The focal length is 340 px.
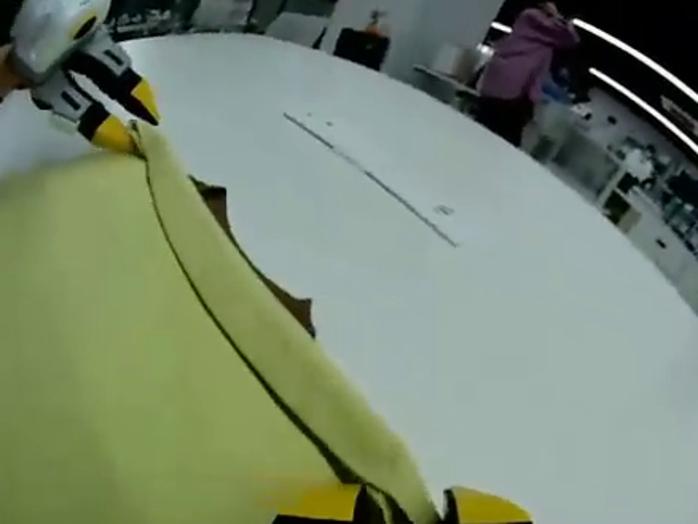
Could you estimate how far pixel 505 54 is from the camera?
1356 mm

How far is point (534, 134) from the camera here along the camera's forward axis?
6.103 ft

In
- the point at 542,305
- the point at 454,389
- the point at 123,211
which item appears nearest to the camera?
the point at 454,389

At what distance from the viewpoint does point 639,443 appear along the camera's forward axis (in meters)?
0.150

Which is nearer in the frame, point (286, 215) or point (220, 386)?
point (220, 386)

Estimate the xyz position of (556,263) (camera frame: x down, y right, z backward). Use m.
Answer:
(-0.007, 0.216, -0.309)

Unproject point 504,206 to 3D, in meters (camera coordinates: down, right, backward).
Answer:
(-0.074, 0.183, -0.375)

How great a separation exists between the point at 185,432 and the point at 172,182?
0.177m

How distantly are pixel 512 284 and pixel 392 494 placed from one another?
203mm

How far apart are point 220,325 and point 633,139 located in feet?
21.886

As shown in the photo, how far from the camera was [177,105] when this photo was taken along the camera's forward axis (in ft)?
1.221

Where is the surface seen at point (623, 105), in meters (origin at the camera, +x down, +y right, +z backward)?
(-3.205, 4.640, -4.137)

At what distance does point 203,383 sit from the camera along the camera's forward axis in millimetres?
118

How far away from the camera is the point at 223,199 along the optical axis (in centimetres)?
21.9

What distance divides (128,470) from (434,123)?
65.6 cm

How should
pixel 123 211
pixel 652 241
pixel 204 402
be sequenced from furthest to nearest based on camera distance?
pixel 652 241, pixel 123 211, pixel 204 402

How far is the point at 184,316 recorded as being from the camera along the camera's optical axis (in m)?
0.140

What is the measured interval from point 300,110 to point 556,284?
0.384 metres

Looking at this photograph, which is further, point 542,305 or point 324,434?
point 542,305

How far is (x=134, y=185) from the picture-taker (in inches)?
8.30

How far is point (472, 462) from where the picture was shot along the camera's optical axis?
0.410 feet

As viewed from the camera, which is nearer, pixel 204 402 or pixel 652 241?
pixel 204 402

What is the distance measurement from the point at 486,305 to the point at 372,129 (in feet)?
1.036
